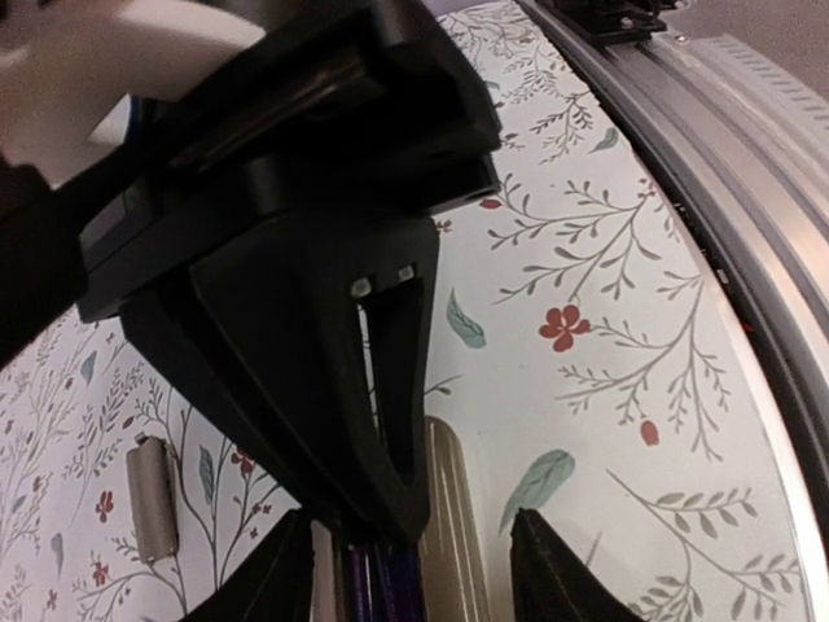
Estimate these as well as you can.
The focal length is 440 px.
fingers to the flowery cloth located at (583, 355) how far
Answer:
8.2 cm.
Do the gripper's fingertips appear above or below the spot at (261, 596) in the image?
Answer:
Above.
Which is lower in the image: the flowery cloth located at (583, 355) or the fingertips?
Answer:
The fingertips.
